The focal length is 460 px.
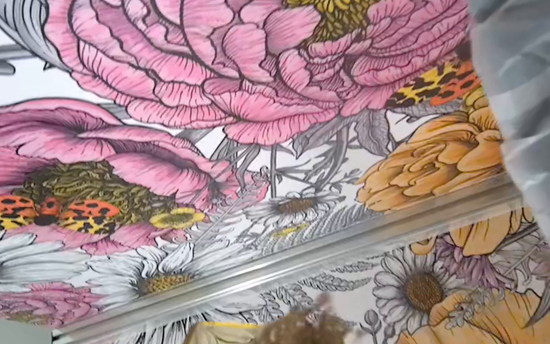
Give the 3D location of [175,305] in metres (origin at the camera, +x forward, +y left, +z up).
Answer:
(0.745, 0.168, -0.207)

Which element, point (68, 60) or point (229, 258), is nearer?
point (68, 60)

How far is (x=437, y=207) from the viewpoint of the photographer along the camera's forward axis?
659 millimetres

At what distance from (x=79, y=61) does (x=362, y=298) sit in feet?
1.726

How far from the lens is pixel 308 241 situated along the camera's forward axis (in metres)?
0.694

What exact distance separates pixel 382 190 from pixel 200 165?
25.5 cm

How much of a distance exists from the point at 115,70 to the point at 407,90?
237 millimetres

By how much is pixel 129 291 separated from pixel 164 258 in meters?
0.137

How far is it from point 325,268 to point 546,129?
567 millimetres

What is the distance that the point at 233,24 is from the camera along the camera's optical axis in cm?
28.1

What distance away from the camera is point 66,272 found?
59.5 centimetres

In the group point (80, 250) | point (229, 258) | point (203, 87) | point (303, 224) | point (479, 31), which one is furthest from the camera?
point (229, 258)

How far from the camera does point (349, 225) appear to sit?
0.671 metres

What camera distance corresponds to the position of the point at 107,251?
0.566 metres

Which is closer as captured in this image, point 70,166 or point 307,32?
point 307,32

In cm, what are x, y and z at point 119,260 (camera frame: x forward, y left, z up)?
(59.8, 21.1, -11.0)

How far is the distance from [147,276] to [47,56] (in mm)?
466

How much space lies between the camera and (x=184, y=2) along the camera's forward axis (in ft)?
0.846

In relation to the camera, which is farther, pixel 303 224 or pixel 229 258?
pixel 229 258

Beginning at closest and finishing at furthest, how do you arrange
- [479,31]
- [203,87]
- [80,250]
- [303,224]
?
[479,31], [203,87], [80,250], [303,224]

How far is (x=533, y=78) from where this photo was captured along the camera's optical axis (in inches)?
6.22

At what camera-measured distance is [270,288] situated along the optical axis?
2.364 feet

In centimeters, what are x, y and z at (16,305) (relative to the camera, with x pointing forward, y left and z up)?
(66.1, 39.0, -18.7)
